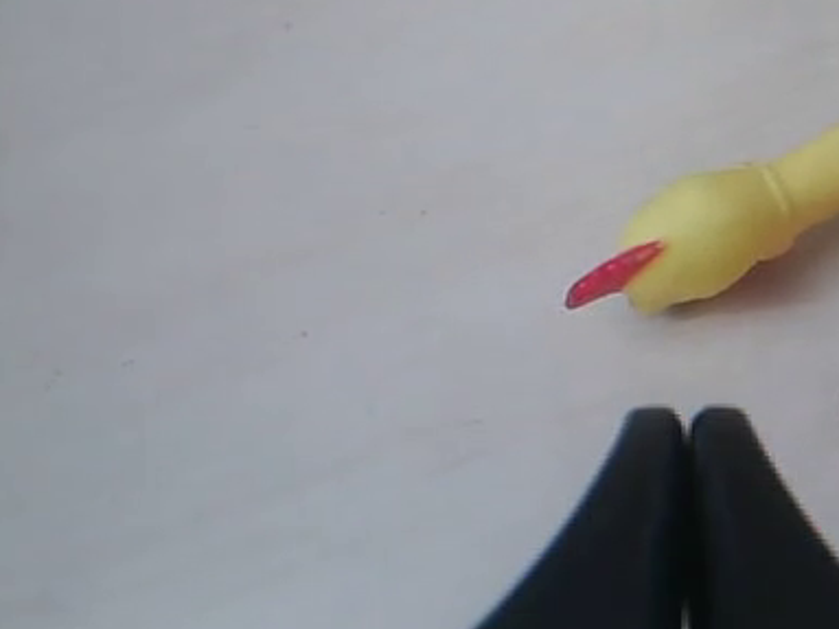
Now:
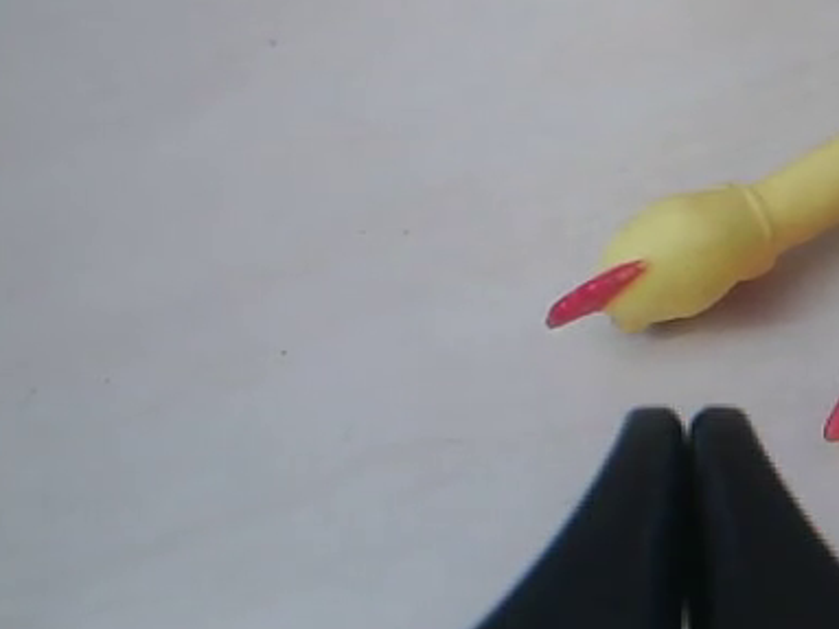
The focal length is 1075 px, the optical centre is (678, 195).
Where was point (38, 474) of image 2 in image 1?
[60, 457]
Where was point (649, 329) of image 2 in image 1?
[667, 311]
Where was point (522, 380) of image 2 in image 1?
[540, 362]
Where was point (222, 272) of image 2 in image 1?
[239, 256]
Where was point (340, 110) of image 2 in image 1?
[355, 93]
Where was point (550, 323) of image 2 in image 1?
[569, 304]
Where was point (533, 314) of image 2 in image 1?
[550, 296]
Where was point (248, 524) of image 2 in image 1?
[269, 506]
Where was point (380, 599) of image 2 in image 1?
[401, 580]
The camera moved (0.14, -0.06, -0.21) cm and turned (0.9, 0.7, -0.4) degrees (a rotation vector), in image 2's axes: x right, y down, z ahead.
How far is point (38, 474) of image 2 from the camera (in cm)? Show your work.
Match in image 1: (60, 457)
Lens distortion: too large to triangulate
Depth ≈ 37.6 cm
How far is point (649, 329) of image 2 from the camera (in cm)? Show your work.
Match in image 1: (667, 311)
Lens distortion: small
Without the rotation = (667, 311) rotated by (-0.9, -0.7, 0.4) degrees = (653, 328)
Shift in x = 653 − 649 = 4 px, too small to triangulate
Depth ≈ 37.3 cm
